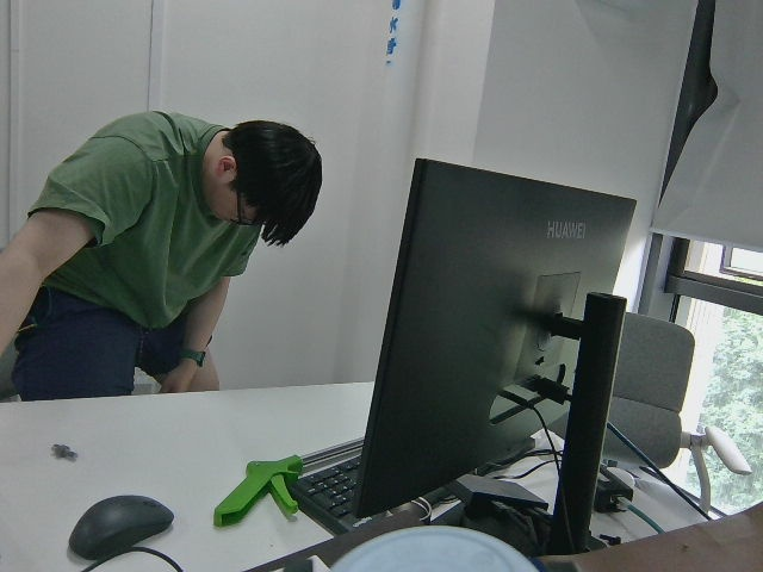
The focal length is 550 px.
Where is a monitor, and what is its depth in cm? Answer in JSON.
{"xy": [502, 253], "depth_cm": 52.5}
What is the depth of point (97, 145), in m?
0.902
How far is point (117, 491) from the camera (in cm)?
70.5
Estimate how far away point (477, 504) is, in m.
0.671
